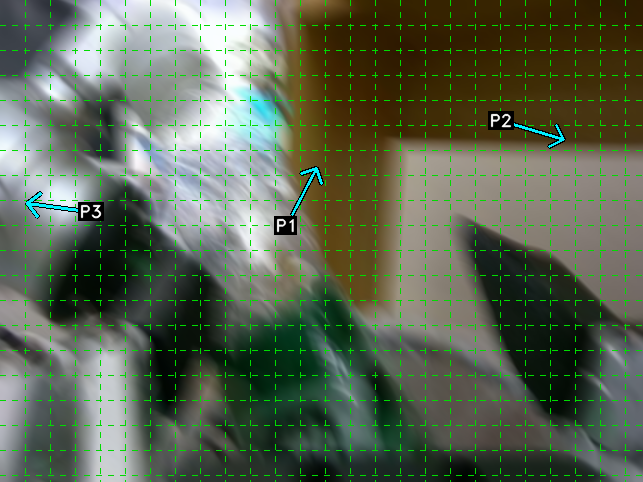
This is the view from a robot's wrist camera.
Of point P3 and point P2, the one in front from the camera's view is point P3.
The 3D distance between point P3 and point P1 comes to 17.5 inches.
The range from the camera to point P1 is 22.1 inches.
